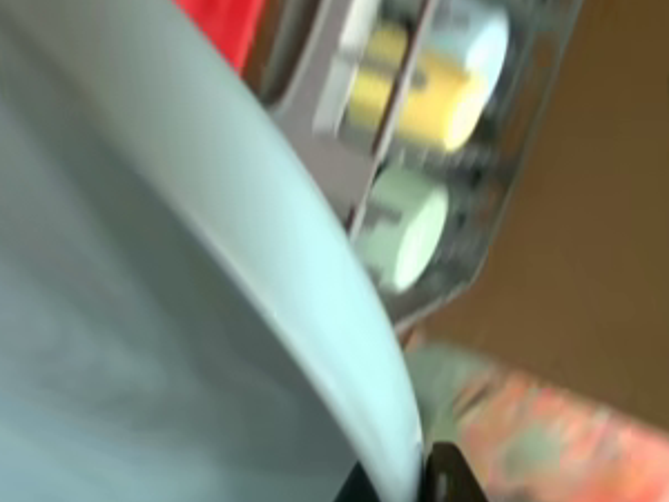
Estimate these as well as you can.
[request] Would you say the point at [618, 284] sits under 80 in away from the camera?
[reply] Yes.
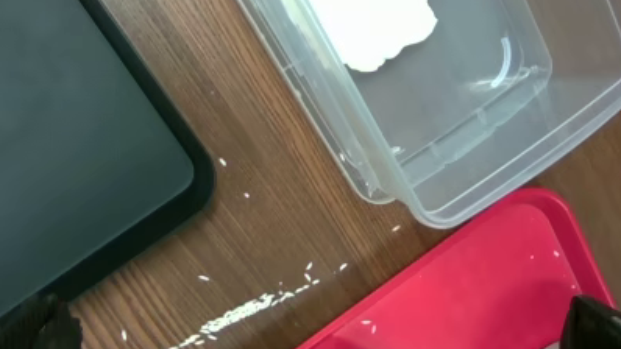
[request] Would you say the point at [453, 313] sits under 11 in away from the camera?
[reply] No.
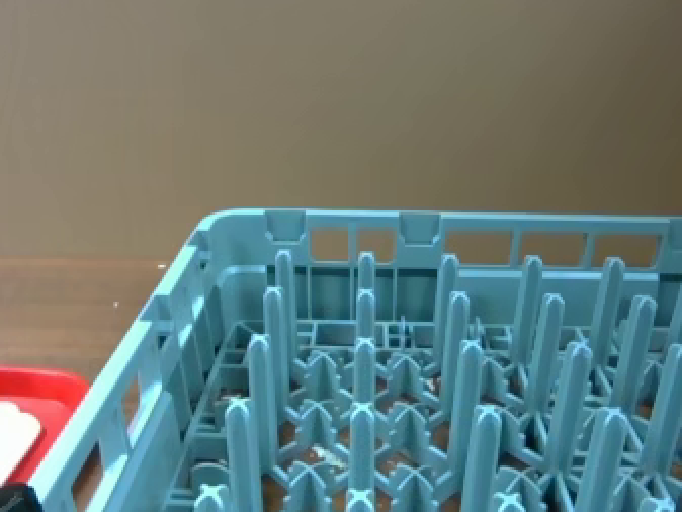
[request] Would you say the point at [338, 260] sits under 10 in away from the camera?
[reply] No.
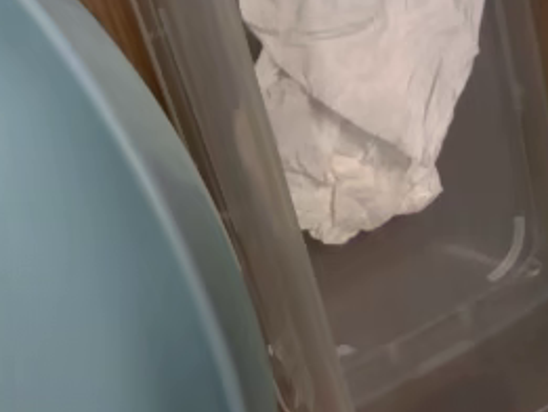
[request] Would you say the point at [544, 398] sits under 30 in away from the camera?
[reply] Yes.
